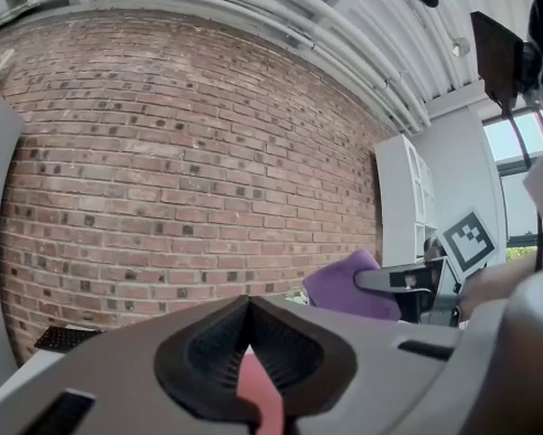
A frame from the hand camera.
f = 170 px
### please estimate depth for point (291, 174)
83.0cm

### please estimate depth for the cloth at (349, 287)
24.2cm

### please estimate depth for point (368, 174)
126.1cm

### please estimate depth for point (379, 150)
123.6cm

